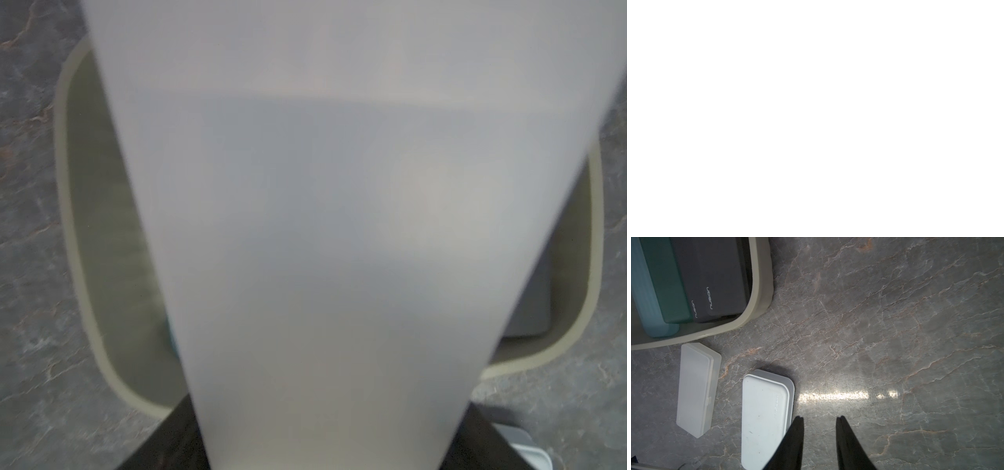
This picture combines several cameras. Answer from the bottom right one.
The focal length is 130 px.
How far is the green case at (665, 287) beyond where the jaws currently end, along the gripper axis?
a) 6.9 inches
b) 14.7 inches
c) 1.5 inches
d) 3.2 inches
a

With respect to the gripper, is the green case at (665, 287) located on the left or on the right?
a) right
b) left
b

